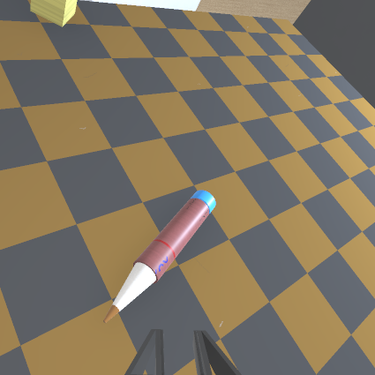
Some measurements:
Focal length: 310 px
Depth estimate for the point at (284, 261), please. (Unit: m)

0.250m.

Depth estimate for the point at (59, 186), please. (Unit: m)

0.195m.

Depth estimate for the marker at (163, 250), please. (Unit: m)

0.185m.

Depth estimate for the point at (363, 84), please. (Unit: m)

0.560m.

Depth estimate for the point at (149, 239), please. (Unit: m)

0.205m.

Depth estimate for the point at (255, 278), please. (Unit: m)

0.228m.

